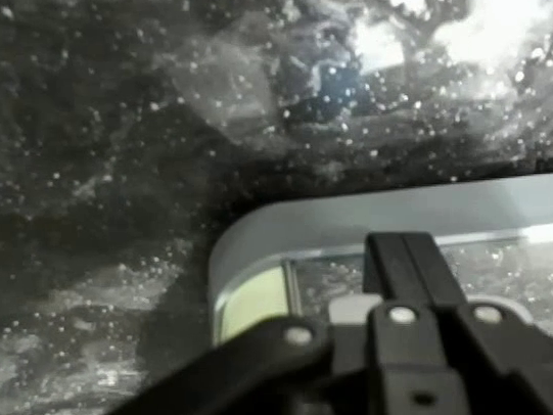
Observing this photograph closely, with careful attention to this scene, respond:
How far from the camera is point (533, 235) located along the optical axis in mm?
197

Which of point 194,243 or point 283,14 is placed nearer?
point 283,14

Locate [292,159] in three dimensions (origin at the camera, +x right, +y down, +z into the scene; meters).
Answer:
(0.004, -0.012, 0.196)

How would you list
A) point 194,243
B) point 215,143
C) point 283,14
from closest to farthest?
point 283,14
point 215,143
point 194,243

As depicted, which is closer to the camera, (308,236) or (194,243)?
(308,236)

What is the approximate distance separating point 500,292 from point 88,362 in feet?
0.443

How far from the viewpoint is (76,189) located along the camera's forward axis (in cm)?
19.2

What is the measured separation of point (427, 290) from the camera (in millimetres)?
140

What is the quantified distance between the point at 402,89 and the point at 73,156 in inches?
3.27

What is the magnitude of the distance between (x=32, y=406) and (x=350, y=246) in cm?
14.2

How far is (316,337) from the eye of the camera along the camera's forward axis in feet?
0.393

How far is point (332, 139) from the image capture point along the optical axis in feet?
0.634

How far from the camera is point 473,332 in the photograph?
123mm

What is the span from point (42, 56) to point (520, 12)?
0.110 metres

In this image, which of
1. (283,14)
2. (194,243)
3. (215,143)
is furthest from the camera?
(194,243)

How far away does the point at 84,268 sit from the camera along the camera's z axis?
0.701 ft

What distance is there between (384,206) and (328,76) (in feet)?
0.128

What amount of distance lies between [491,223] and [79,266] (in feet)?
0.374

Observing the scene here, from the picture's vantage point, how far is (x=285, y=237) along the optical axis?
0.190 metres

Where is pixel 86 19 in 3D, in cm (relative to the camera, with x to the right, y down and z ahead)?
(-4.1, -4.0, 15.9)

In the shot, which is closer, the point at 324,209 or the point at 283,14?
the point at 283,14

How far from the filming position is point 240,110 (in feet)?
0.597

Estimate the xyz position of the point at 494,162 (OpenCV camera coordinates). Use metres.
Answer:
(0.061, -0.013, 0.210)
